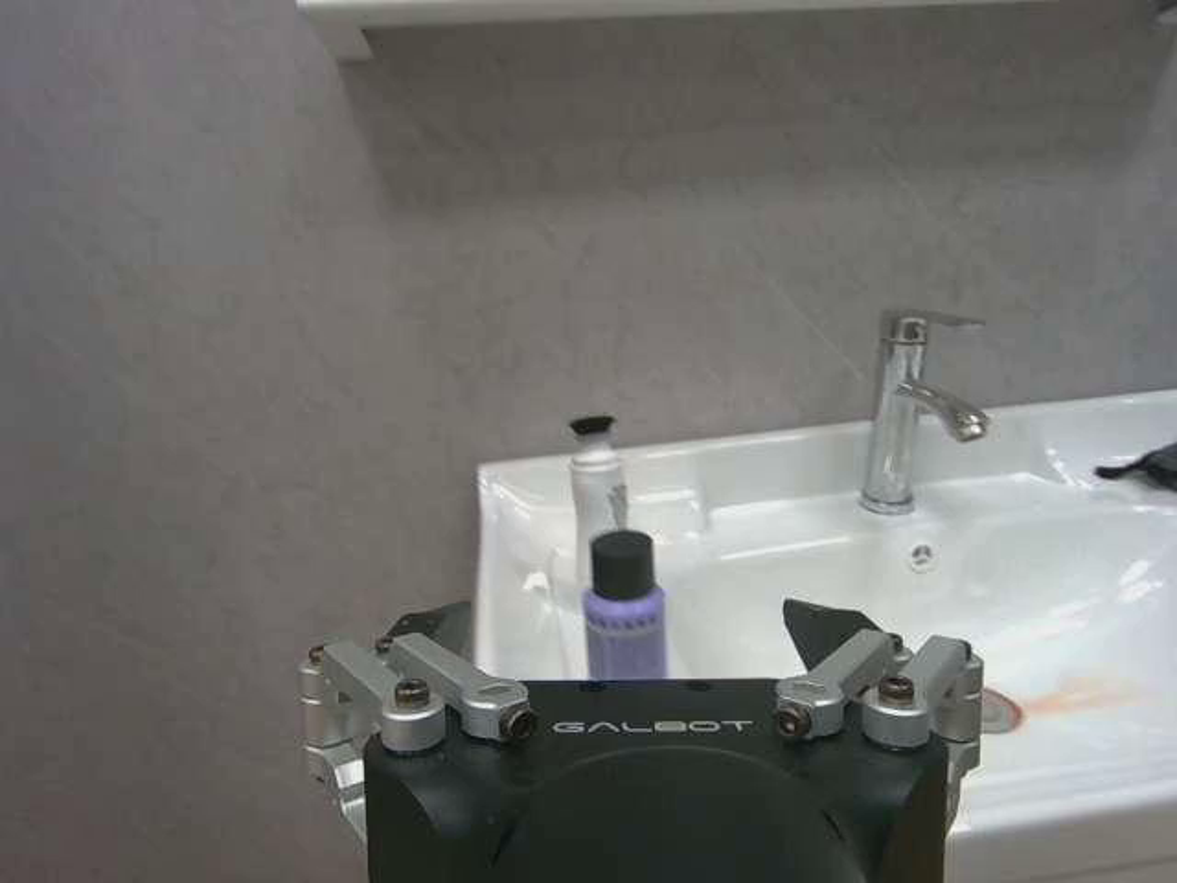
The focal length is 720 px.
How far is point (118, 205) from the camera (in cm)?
60.1
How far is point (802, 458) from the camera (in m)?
0.71
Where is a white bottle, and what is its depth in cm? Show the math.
Pixel: (598, 477)
Opposite edges: (574, 502), (625, 498)
Apparent span = √((625 − 574)² + (502 − 498)²) = 51 px
Physical span ≈ 3.7 cm
Distance = focal length × physical span ÷ apparent span = 720 × 3.7 ÷ 51 = 52.2 cm
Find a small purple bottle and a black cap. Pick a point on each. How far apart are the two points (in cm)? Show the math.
Small purple bottle: pixel (622, 598), depth ≈ 36.8 cm
Black cap: pixel (622, 552), depth ≈ 36.8 cm
Offset across the image ≈ 2.4 cm
Depth offset = 36.8 − 36.8 = 0.0 cm
Distance = √(offset across the image² + depth offset²) = √(2.4² + 0.0²) = 2.4 cm
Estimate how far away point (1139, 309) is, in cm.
74.5
